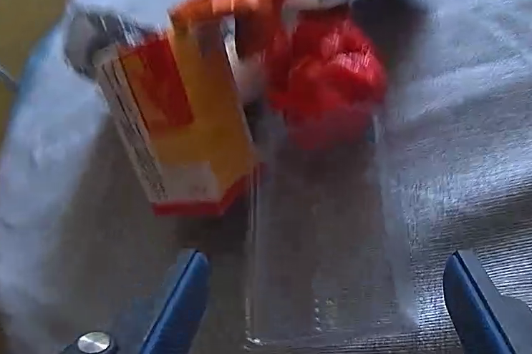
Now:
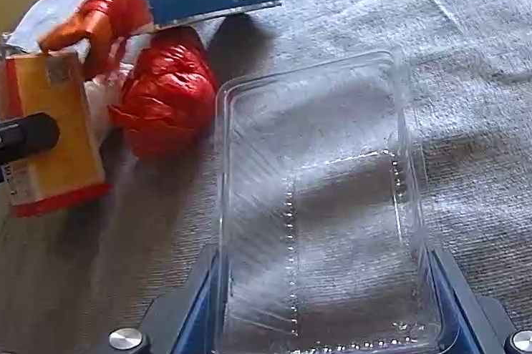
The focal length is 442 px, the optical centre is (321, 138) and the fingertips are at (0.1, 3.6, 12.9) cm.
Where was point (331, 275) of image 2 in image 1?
out of view
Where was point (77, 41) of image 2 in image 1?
[226, 15]
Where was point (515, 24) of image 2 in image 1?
out of view
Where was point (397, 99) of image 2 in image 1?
out of view
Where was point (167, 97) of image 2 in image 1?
[338, 81]
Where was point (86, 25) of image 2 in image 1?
out of view
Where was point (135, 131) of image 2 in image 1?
[303, 124]
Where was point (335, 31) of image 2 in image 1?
[500, 14]
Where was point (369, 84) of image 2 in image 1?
out of view
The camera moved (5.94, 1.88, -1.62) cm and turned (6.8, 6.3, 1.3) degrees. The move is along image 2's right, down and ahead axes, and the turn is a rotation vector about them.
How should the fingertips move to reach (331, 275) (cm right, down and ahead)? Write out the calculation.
Same point in image 1: out of view, so can't triangulate
Estimated depth ≈ 15.3 cm
Right of the camera ≈ 0.4 cm
Down from the camera ≈ 4.9 cm
From the fingertips = (right, down, depth) − fingertips = (0.4, 4.9, 15.3) − (0.1, 3.6, 12.9) = (0.3, 1.3, 2.4) cm
Between the fingers? no
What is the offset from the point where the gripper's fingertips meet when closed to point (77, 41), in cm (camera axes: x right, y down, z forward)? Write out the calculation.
Same point in image 1: (226, 15)
Lens distortion: too large to triangulate
Estimated depth ≈ 19.0 cm
Right of the camera ≈ -12.0 cm
Down from the camera ≈ -4.8 cm
From the fingertips = (right, down, depth) − fingertips = (-12.0, -4.8, 19.0) − (0.1, 3.6, 12.9) = (-12.1, -8.4, 6.1) cm
Between the fingers? no
